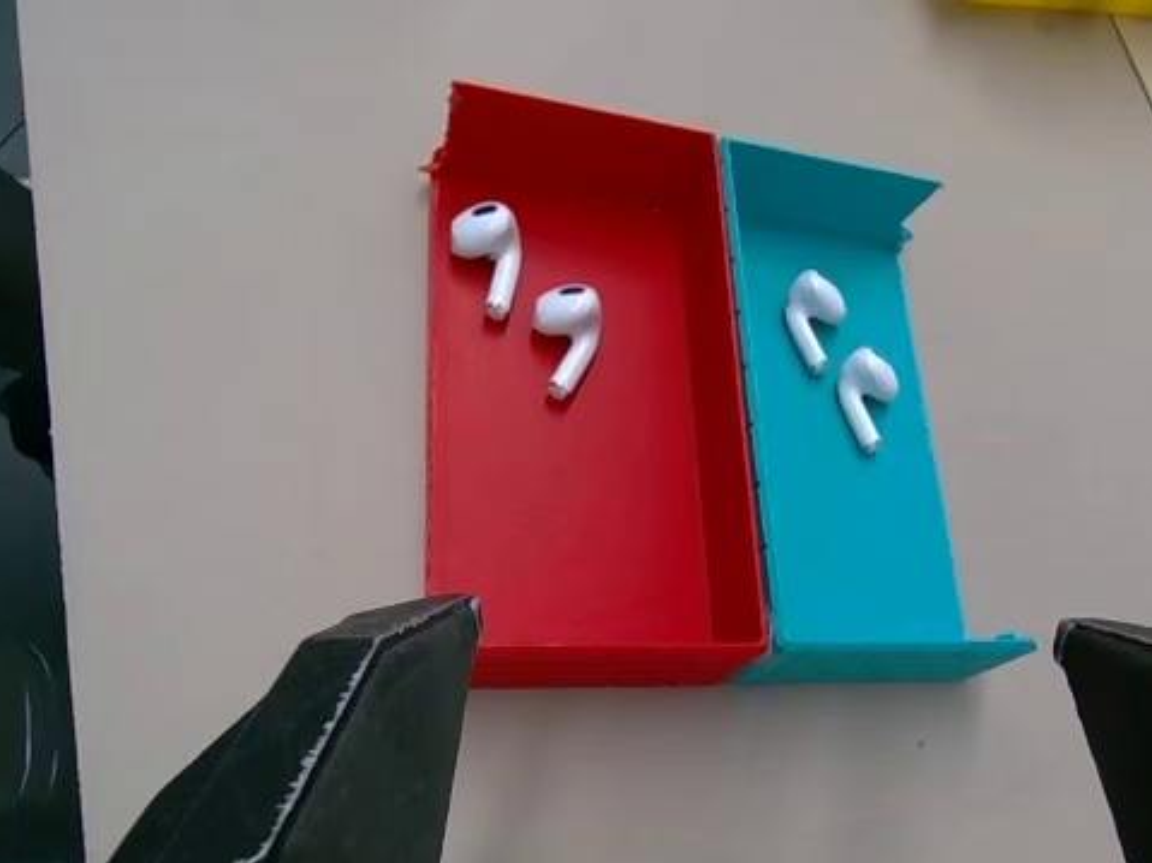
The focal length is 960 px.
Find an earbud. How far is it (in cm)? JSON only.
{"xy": [814, 299], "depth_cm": 27.6}
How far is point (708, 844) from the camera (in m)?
0.219
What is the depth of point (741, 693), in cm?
23.6
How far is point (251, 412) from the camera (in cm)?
22.0
